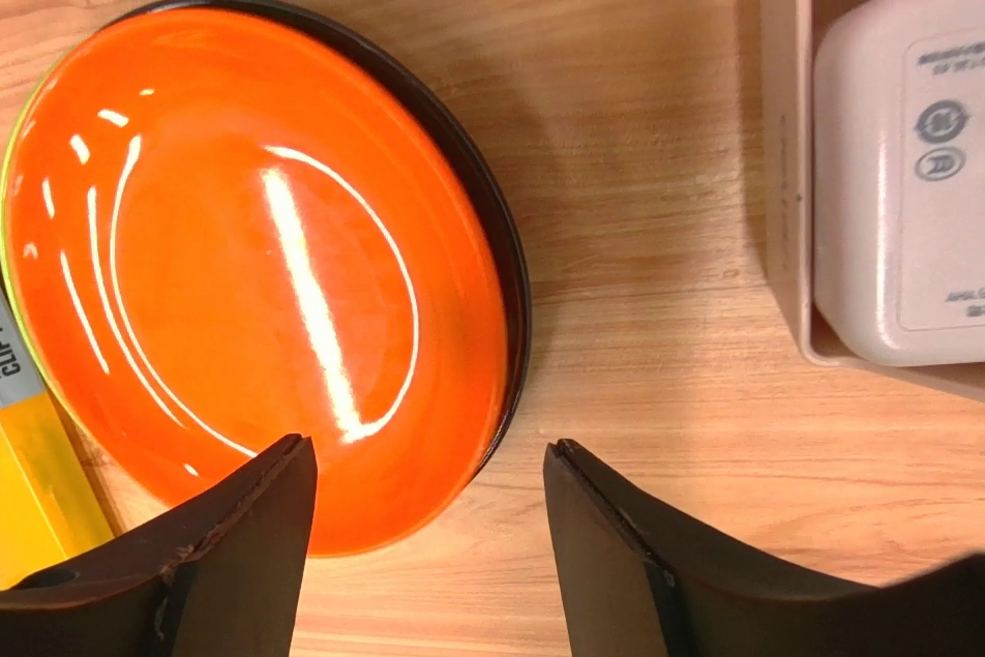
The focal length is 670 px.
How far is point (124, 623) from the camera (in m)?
0.061
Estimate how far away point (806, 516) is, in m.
0.190
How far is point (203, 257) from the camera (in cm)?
19.1
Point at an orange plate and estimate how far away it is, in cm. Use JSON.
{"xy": [240, 264], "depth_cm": 18.9}
